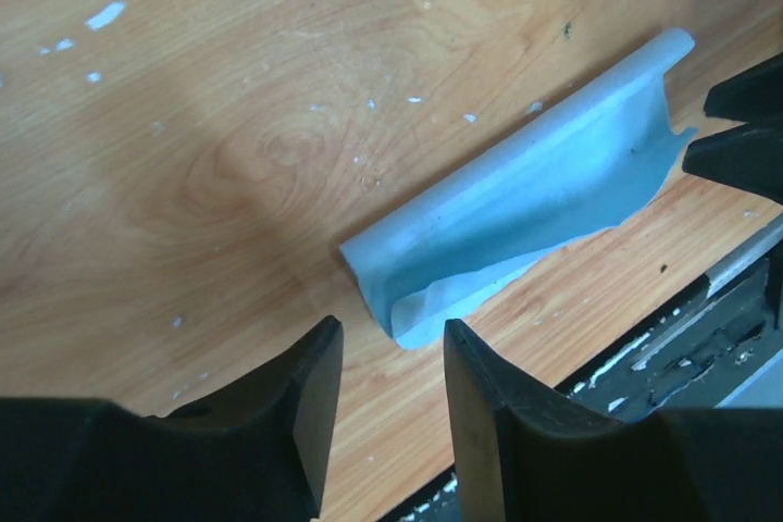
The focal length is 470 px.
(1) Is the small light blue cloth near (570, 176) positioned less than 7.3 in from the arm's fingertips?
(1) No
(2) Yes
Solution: (2) Yes
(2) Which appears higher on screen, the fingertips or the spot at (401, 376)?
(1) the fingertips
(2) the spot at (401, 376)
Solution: (1) the fingertips
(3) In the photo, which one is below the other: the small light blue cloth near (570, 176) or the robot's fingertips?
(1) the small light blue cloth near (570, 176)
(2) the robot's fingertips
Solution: (2) the robot's fingertips
